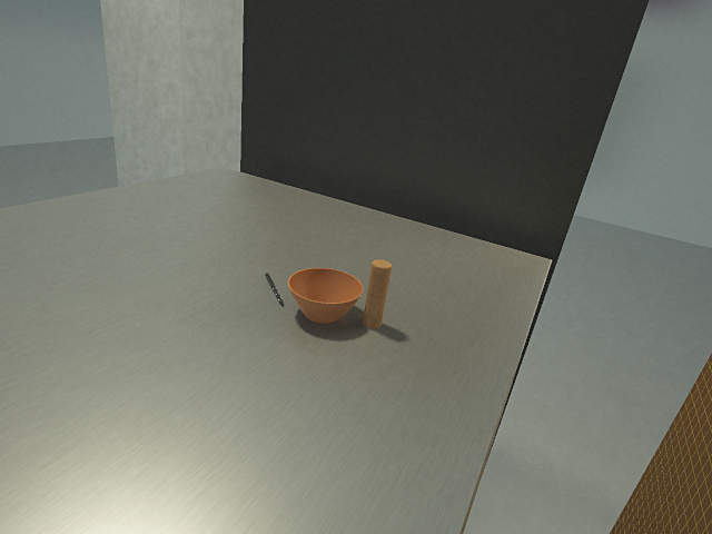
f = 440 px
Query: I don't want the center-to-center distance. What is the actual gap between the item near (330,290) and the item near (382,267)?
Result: About 0.5 centimeters.
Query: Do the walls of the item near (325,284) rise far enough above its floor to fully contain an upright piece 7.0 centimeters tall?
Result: No.
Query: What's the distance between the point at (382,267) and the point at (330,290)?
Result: About 9.8 centimeters.
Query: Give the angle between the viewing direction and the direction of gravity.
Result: About 65 degrees.
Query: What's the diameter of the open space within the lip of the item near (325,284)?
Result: About 8.6 centimeters.
